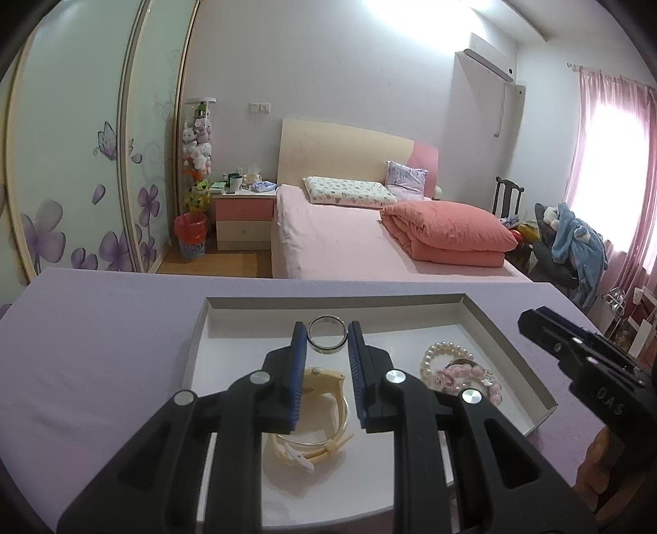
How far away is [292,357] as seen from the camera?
0.089 metres

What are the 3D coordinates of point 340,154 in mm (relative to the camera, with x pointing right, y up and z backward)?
(102, 939, -1943)

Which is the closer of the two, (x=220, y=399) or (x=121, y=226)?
(x=220, y=399)

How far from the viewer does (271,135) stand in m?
1.807

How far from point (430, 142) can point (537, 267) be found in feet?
4.980

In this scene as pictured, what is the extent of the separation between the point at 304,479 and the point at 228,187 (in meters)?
1.937

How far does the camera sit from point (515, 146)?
2135 millimetres

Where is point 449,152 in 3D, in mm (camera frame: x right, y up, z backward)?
(1235, 1176, -2156)

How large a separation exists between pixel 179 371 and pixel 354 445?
16.4cm

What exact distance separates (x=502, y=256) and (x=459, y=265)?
1.083 ft

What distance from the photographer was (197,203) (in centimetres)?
173.3

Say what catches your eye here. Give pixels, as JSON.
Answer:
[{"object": "metal ring", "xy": [327, 339]}]

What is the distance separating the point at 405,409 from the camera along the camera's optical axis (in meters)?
0.060

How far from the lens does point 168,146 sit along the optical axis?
58.11 inches

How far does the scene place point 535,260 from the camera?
179.7 cm

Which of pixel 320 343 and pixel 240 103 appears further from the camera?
pixel 240 103

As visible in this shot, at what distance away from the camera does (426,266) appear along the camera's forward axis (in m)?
1.143

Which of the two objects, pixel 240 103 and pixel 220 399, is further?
pixel 240 103
